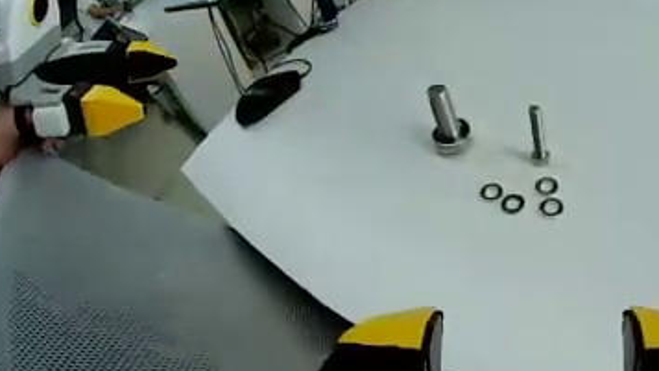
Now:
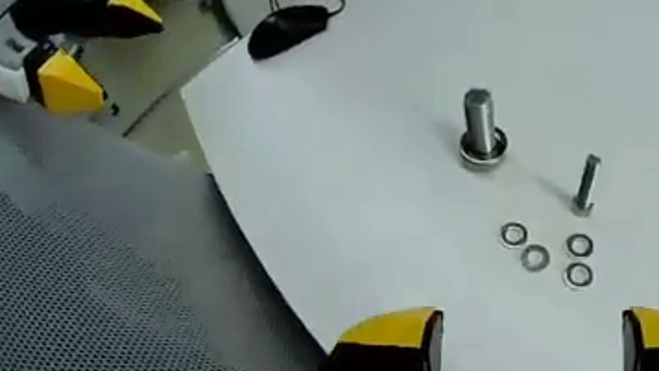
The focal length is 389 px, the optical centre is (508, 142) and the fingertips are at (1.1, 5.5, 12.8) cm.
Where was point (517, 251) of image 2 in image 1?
[496, 203]
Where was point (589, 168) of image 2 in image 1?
[533, 116]
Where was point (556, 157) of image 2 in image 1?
[513, 126]
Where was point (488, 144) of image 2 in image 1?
[454, 129]
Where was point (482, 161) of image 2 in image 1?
[452, 144]
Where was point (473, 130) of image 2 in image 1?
[440, 119]
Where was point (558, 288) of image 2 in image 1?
[536, 222]
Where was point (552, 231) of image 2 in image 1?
[522, 182]
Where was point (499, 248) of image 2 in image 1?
[480, 204]
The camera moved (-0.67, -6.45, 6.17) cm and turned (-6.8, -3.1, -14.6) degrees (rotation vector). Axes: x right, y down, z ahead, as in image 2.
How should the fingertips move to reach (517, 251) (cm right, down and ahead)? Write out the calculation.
In image 1: (496, 203)
Lens distortion: small
With the camera's turn undone = (496, 203) rotated by (6.8, 3.1, 14.6) degrees = (508, 155)
Shift in y = 155 − 251 = -96 px
Pixels from centre = 155 − 142 = 13 px
Depth = (focal length × move down − pixels from centre × move ahead) / shift = (389 × (-6.45) − 13 × 6.17) / (-96) = (-2509.05 − 80.21) / (-96) = -2589.26 / (-96) = 27.0 cm
Right of the camera ≈ 0.6 cm
Down from the camera ≈ 7.9 cm
From the fingertips = (right, down, depth) − fingertips = (0.6, 7.9, 27.0) − (1.1, 5.5, 12.8) = (-0.5, 2.4, 14.2) cm
Between the fingers? no
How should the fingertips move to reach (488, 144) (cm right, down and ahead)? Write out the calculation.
In image 1: (454, 129)
Lens distortion: small
With the camera's turn undone = (454, 129) rotated by (6.8, 3.1, 14.6) degrees = (485, 72)
Shift in y = 72 − 144 = -72 px
Pixels from centre = 72 − 142 = -70 px
Depth = (focal length × move down − pixels from centre × move ahead) / shift = (389 × (-6.45) − (-70) × 6.17) / (-72) = (-2509.05 − (-431.9)) / (-72) = -2077.15 / (-72) = 28.8 cm
Right of the camera = (x − centre x) × depth / focal length = (488 − 508) × 28.8 / 389 = -1.5 cm
Down from the camera = (y − centre y) × depth / focal length = (144 − 142) × 28.8 / 389 = 0.1 cm
From the fingertips = (right, down, depth) − fingertips = (-1.5, 0.1, 28.8) − (1.1, 5.5, 12.8) = (-2.6, -5.4, 16.0) cm
Between the fingers? no
